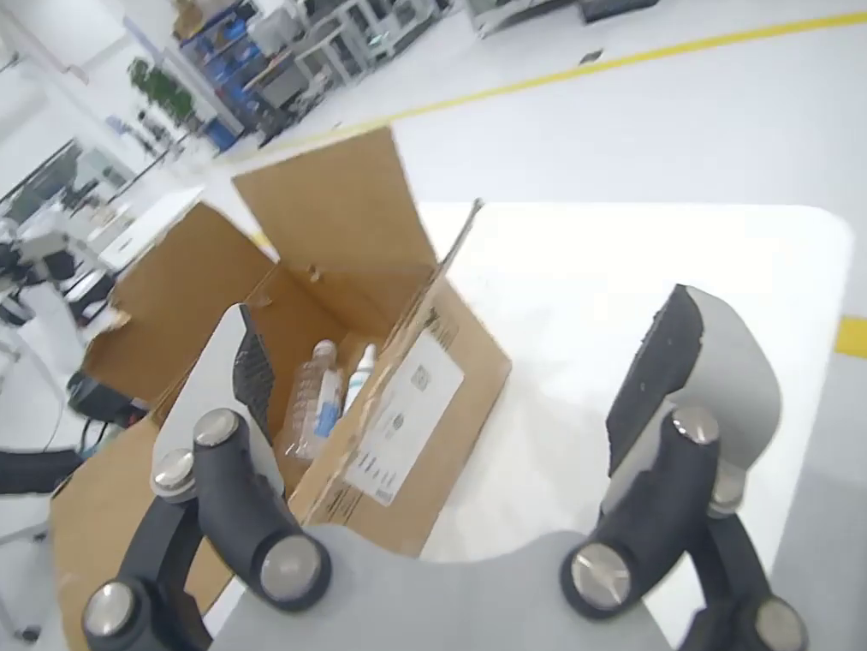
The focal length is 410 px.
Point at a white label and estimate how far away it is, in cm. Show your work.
Pixel: (423, 386)
Endpoints: (362, 490), (443, 349)
Apparent size = √((443 - 362)² + (490 - 349)²) = 163 px
True size ≈ 12.8 cm
Depth = focal length × true size / apparent size = 410 × 12.8 / 163 = 32.2 cm
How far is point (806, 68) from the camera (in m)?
1.39
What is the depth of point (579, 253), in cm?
50.8
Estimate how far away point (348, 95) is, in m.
4.71
